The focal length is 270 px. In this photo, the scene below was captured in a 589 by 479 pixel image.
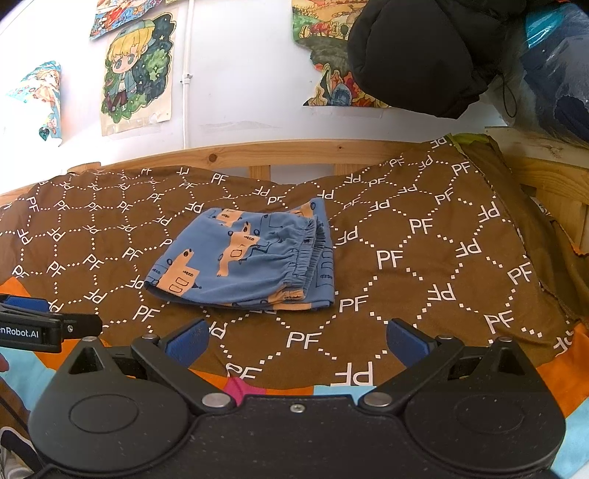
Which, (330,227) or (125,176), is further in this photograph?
(125,176)

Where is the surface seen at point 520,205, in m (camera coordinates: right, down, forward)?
(0.316, -0.068, 0.292)

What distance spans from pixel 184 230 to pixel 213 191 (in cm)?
19.6

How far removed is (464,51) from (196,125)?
614 millimetres

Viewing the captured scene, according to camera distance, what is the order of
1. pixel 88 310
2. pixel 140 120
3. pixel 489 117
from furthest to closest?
pixel 140 120, pixel 489 117, pixel 88 310

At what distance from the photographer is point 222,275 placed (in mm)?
335

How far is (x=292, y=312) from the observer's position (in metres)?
0.307

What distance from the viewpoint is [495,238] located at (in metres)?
0.273

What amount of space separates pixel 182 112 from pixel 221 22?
275mm

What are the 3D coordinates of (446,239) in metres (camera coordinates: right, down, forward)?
(0.186, -0.018, 0.309)

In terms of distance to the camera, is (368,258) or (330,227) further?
(330,227)

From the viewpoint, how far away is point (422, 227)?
1.087 feet

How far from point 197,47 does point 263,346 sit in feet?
2.376

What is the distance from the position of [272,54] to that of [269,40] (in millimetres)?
45

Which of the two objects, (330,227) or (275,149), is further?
(275,149)

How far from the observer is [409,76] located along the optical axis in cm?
32.9

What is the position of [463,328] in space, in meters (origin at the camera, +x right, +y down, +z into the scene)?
(0.157, 0.071, 0.220)

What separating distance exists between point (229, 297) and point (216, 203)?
0.276 metres

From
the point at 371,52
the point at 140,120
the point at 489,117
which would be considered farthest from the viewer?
the point at 140,120

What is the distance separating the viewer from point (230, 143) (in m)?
0.629

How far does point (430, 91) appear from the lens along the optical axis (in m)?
0.331

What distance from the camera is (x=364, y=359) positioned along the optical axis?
21.5 cm

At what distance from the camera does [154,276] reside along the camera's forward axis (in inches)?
11.89
